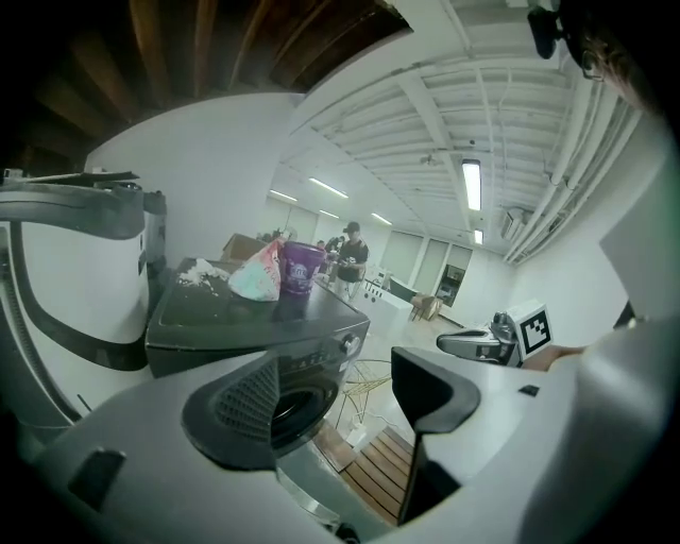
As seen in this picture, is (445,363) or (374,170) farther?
(374,170)

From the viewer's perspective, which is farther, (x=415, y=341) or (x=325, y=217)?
(x=325, y=217)

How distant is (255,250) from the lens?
3.254 ft

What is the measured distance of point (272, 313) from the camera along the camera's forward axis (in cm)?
38.6

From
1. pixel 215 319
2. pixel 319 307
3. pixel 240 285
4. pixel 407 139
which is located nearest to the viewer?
pixel 215 319

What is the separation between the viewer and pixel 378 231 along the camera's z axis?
523.4 cm

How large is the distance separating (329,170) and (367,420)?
13.152 ft

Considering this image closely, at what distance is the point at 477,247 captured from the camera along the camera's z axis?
3721mm

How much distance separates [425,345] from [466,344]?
3.151 m

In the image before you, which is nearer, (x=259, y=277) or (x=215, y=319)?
(x=215, y=319)

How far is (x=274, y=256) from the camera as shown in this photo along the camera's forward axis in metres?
0.458

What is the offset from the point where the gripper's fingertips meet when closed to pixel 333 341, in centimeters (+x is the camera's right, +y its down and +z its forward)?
(-1.3, 12.6, 29.4)

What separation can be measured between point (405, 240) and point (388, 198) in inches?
76.64

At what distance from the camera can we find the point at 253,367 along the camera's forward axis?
0.202ft

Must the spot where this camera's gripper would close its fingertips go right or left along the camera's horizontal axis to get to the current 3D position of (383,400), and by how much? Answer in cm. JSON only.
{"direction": "right", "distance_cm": 47.7}

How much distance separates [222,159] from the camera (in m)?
0.988

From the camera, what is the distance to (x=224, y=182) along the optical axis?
3.533 ft

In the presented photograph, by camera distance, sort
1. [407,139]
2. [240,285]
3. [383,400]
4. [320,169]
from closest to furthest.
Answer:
[240,285]
[383,400]
[407,139]
[320,169]

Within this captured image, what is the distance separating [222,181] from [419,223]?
4.821m

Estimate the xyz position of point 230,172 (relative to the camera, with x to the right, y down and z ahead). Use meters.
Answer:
(-0.882, -0.851, 1.074)

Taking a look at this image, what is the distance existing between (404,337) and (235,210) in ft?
10.762

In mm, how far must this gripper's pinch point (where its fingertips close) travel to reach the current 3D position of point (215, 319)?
311

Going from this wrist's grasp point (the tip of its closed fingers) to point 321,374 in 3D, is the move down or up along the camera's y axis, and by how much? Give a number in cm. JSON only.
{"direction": "down", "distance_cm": 23.5}

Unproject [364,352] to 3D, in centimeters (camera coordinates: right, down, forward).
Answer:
(42.1, 111.2, 211.3)

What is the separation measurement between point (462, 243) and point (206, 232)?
18.954 feet

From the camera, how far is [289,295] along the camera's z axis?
1.728ft

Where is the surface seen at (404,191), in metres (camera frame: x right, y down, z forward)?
(1.458, -1.732, 3.015)
